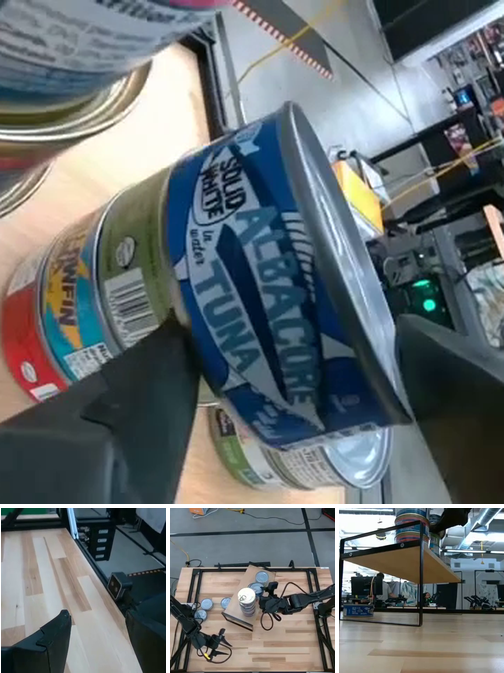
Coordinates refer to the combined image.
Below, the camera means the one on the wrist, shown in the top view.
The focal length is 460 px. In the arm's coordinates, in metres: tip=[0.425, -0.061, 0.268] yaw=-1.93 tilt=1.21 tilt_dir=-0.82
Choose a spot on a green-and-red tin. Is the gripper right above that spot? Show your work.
Green-and-red tin: pixel (70, 329)
Going straight down, the gripper lands at: (48, 426)
Offset right in the image ~ -0.026 m, after correcting for the viewing angle (in raw pixels, the point is right of the landing spot)
Offset up in the image ~ 0.015 m
Image right, in the arm's axes = (cos(yaw), sin(yaw)) = (cos(-1.93), sin(-1.93)) = (-0.352, -0.936)
Image up, in the arm's axes = (-sin(yaw), cos(yaw)) = (0.936, -0.352)
Move = offset right * image right + offset up * image up = -0.026 * (-0.352, -0.936) + 0.015 * (0.936, -0.352) = (0.023, 0.019) m
New position = tip + move = (0.425, -0.061) + (0.023, 0.019) = (0.448, -0.042) m
Distance to move = sqrt(0.023**2 + 0.019**2) = 0.030 m
Lined up (within 0.02 m)? 0.030 >= 0.02, so no
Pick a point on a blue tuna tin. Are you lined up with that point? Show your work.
Blue tuna tin: pixel (259, 322)
Going straight down, the gripper lands at: (48, 426)
Offset right in the image ~ -0.023 m, after correcting for the viewing angle (in raw pixels, the point is right of the landing spot)
Offset up in the image ~ -0.008 m, after correcting for the viewing angle (in raw pixels, the point is above the landing spot)
Image right, in the arm's axes = (cos(yaw), sin(yaw)) = (cos(-1.93), sin(-1.93)) = (-0.352, -0.936)
Image up, in the arm's axes = (-sin(yaw), cos(yaw)) = (0.936, -0.352)
Move = offset right * image right + offset up * image up = -0.023 * (-0.352, -0.936) + (-0.008) * (0.936, -0.352) = (0.001, 0.024) m
New position = tip + move = (0.425, -0.061) + (0.001, 0.024) = (0.426, -0.037) m
Distance to move = sqrt(0.001**2 + 0.024**2) = 0.024 m
Lined up (within 0.02 m)? 0.024 >= 0.02, so no
